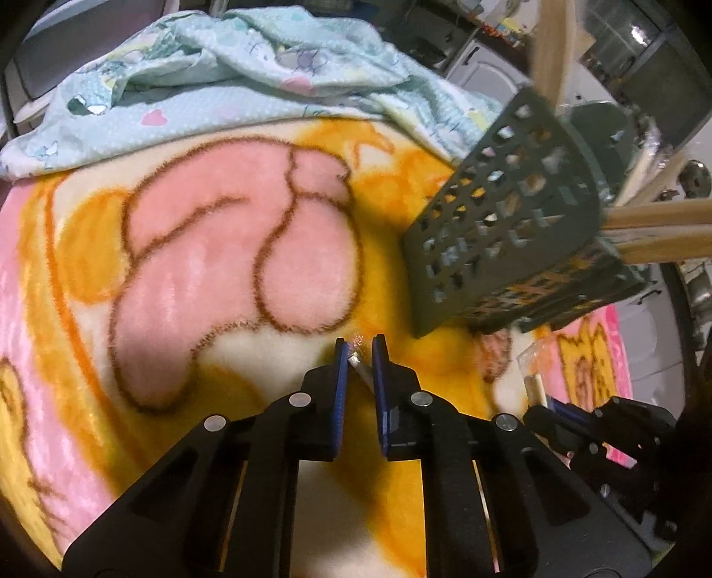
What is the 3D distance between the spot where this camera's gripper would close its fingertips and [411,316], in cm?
4.2

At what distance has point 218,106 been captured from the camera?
0.157m

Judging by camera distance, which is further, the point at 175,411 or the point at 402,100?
the point at 402,100

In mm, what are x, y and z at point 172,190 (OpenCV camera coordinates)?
(-104, -53, 125)

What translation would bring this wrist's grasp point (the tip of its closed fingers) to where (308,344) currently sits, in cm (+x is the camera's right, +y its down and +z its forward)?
(-2.2, -0.6, -0.7)

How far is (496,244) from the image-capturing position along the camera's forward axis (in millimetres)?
103

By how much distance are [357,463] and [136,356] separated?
0.112m

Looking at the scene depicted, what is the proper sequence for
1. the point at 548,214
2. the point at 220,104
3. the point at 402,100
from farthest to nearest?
the point at 402,100
the point at 220,104
the point at 548,214

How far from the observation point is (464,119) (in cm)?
28.1

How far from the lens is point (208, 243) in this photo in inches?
4.86

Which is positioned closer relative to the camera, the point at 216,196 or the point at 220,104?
the point at 216,196

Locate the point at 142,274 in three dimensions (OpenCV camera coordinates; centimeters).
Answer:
(-10.3, -0.4, 10.3)

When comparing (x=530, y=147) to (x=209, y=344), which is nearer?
(x=530, y=147)

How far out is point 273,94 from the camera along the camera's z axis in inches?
7.06

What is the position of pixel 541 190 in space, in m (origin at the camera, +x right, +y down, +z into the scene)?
(0.068, -0.034, 0.079)

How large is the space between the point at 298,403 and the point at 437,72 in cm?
143.9

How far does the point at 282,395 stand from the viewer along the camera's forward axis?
110 millimetres

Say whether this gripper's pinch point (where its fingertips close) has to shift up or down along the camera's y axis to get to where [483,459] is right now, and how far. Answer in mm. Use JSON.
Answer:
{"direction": "down", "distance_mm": 17}

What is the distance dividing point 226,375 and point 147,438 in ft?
0.164

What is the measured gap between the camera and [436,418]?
70 millimetres

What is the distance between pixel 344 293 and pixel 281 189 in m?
0.073

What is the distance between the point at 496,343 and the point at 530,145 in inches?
5.27

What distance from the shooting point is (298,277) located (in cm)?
13.6

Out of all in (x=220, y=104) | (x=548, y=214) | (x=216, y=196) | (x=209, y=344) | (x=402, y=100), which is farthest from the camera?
(x=402, y=100)

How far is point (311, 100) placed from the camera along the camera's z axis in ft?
0.631

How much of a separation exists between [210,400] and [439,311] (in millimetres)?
116

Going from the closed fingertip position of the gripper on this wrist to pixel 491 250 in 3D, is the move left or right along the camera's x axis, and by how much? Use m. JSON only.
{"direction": "right", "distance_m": 0.057}
